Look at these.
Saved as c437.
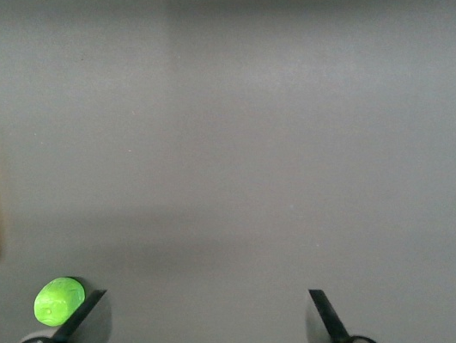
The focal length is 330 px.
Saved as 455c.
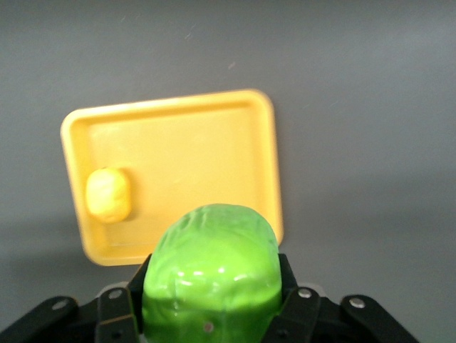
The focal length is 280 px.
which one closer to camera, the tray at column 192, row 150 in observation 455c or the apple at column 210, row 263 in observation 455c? The apple
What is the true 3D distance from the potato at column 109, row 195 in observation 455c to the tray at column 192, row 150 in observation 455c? Approximately 146 mm
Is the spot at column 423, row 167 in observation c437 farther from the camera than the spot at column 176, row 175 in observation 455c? Yep
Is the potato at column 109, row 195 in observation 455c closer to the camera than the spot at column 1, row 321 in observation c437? Yep
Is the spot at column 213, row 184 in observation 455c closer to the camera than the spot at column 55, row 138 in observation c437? Yep
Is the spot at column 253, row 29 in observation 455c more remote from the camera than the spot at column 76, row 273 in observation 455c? Nope
